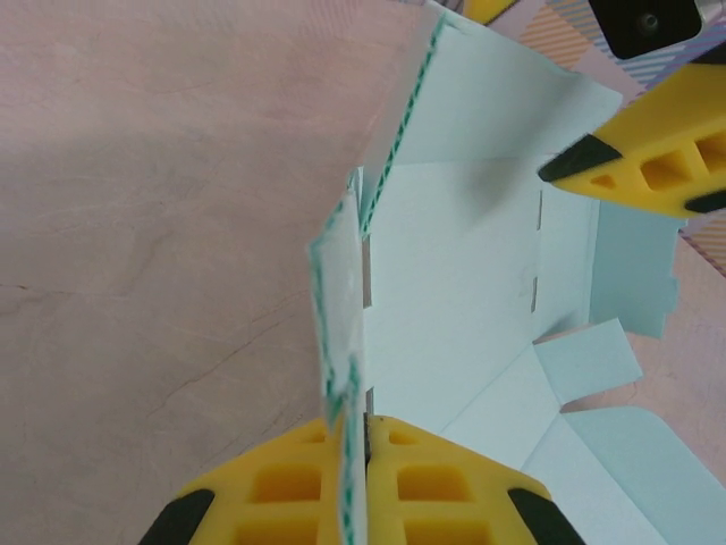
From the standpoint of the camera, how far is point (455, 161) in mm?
158

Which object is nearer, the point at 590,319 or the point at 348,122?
the point at 590,319

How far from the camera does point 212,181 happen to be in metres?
0.23

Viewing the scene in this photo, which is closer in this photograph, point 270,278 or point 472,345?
point 472,345

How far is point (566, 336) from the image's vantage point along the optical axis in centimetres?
23.6

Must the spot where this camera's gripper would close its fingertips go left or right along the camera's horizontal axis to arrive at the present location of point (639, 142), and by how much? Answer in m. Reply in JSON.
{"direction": "right", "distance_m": 0.075}

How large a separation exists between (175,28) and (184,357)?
241mm

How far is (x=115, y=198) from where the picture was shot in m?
0.20

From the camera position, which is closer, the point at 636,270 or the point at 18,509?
the point at 18,509

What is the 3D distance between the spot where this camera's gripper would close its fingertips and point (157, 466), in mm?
86

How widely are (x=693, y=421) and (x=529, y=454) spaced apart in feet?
0.53

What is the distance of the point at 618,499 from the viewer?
0.691 ft

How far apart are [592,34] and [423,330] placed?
1.972ft

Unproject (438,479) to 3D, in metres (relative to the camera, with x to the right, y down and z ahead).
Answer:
(0.013, 0.033, 0.070)

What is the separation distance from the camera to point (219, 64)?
0.29 metres

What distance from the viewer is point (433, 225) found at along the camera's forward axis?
0.15 metres

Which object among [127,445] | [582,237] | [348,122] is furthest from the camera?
[348,122]

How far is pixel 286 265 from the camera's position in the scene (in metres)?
0.22

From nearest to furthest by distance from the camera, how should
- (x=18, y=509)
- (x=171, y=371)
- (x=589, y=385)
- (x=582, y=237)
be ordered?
(x=18, y=509) < (x=171, y=371) < (x=589, y=385) < (x=582, y=237)

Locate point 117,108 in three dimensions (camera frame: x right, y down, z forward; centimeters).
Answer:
(-12.4, -8.6, 22.9)

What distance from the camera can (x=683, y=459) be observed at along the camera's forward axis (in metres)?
0.22

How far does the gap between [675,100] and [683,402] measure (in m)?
0.26

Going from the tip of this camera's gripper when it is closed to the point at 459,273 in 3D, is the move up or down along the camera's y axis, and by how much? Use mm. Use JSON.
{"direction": "up", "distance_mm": 36}

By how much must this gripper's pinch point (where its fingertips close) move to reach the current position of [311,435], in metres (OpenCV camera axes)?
(-0.009, -0.006, -0.013)

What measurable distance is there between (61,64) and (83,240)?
11.8 centimetres

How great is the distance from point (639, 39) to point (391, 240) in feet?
0.50

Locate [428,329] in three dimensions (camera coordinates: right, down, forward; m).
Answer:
(0.025, 0.020, 0.157)
